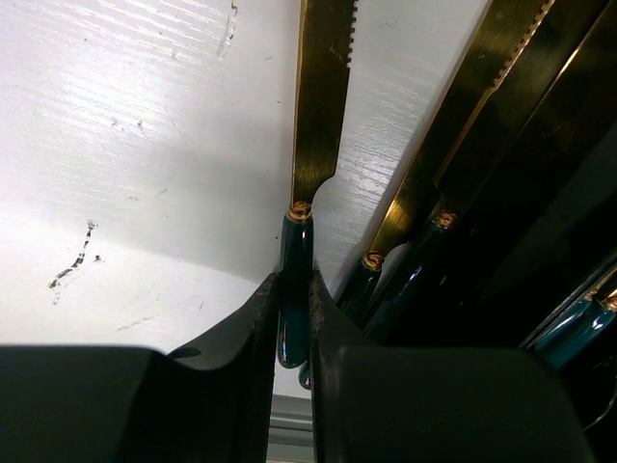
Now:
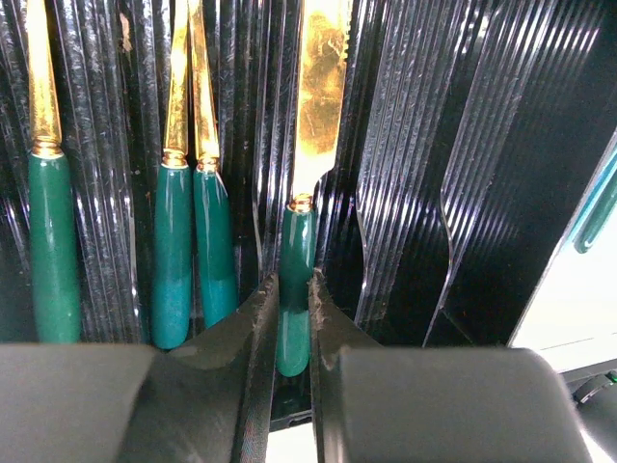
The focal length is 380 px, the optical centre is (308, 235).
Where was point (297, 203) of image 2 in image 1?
moved
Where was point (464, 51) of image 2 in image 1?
out of view
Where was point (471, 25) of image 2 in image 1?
out of view
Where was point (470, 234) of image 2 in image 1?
out of view
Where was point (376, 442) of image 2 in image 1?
on the gripper
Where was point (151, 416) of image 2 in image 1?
on the gripper
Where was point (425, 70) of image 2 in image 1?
out of view
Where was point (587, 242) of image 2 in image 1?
out of view
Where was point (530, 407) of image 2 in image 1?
on the gripper
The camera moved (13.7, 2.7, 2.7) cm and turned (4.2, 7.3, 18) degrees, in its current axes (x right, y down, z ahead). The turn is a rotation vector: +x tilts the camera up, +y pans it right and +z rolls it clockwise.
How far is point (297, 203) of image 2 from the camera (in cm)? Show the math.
In image 1: it moved, so can't triangulate
Estimated depth ≈ 13.1 cm
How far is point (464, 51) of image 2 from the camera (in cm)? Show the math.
In image 1: out of view, so can't triangulate
Estimated depth ≈ 15.2 cm
